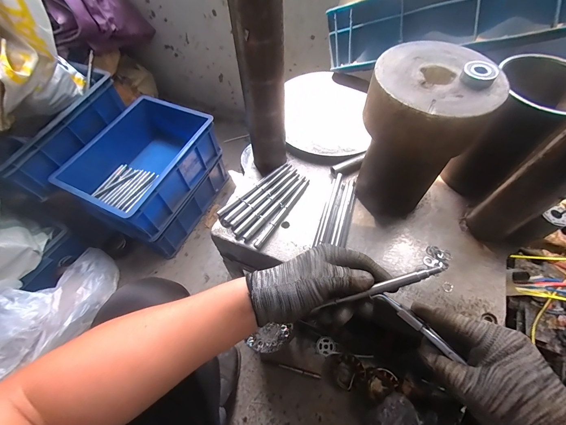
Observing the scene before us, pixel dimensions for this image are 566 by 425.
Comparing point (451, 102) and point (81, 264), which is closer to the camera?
point (451, 102)

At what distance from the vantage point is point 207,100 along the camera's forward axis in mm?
1255

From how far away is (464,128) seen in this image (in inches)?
11.79

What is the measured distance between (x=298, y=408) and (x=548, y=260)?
2.105 ft

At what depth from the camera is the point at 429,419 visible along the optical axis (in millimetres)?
589

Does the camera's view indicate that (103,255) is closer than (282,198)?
No

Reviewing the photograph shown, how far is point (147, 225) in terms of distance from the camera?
74.7 centimetres

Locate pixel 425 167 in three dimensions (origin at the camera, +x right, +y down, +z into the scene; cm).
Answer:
(18.8, -5.9, 36.1)

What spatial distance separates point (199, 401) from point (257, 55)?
0.48 meters

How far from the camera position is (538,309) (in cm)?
46.7

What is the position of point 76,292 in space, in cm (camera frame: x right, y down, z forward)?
(-53.5, 20.8, 70.8)

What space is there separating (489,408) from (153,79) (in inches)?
54.49

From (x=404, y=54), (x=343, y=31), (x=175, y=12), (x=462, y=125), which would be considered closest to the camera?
(x=462, y=125)

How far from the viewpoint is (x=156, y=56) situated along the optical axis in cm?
113.9

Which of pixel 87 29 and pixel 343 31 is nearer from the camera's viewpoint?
pixel 343 31

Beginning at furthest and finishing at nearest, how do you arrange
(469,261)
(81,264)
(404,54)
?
(81,264), (469,261), (404,54)

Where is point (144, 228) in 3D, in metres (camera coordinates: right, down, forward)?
(-0.376, 0.044, 0.744)

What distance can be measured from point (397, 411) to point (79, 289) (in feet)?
2.71

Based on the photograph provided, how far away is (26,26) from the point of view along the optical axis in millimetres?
602

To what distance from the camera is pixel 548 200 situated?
1.139ft

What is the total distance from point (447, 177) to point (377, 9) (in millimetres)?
353

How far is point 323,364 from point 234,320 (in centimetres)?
55.5

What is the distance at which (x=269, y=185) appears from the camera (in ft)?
1.64
